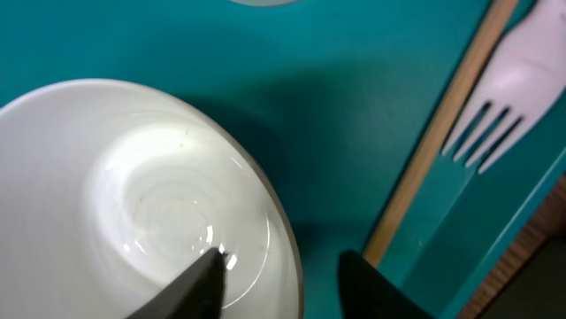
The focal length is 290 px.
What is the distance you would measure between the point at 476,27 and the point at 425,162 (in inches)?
2.09

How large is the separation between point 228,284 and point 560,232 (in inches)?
5.42

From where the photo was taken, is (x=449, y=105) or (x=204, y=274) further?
(x=449, y=105)

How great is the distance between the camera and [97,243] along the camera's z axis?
127 mm

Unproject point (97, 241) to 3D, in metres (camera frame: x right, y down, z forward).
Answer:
(-0.082, 0.037, 0.127)

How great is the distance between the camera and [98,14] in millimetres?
128

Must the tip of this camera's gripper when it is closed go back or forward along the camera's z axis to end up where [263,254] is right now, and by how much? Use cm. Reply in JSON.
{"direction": "forward", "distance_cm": 2.8}

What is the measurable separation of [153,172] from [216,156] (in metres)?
0.029

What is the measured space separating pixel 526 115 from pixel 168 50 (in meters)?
0.140

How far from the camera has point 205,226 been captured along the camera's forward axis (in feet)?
0.412

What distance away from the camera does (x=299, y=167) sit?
121 mm

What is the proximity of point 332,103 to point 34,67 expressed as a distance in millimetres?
141

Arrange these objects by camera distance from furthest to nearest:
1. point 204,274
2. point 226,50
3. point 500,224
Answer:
point 226,50 → point 500,224 → point 204,274

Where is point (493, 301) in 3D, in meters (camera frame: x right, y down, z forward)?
(0.089, 0.060, 0.119)

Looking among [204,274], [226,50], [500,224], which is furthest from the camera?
[226,50]

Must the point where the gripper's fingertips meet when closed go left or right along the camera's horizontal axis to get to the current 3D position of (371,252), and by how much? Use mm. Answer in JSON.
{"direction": "right", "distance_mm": 38}

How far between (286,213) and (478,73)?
90 millimetres

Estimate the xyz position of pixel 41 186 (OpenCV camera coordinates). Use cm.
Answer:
(-9.1, 1.1, 10.7)

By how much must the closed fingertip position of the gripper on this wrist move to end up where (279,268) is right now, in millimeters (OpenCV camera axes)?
(0, 10, 23)

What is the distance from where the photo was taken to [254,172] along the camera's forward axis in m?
0.121

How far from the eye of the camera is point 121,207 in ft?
0.419

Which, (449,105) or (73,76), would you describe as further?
(73,76)

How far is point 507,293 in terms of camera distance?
0.116 metres

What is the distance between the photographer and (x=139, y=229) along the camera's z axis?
12.9 cm

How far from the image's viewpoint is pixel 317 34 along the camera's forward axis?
0.376ft

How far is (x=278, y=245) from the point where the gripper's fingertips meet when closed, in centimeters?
2.5

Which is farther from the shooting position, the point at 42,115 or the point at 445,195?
the point at 445,195
